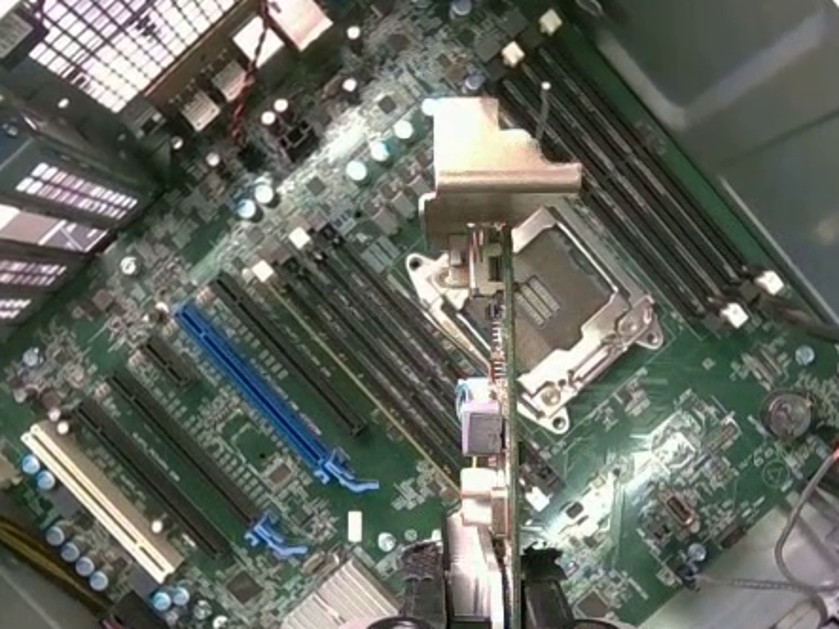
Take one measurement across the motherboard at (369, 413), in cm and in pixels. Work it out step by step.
Real span ≈ 30.6 cm
Endpoints: (162, 617), (660, 128)
Span in pixels = √((660 − 162)² + (617 − 128)²) = 698 px
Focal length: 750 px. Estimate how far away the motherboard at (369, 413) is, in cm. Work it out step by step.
Distance = focal length × real span ÷ span in pixels = 750 × 30.6 ÷ 698 = 32.9 cm
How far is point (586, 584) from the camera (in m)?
0.336
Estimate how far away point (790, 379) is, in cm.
33.3
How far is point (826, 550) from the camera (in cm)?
35.3
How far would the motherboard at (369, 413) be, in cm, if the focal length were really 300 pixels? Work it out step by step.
Distance = focal length × real span ÷ span in pixels = 300 × 30.6 ÷ 698 = 13.2 cm
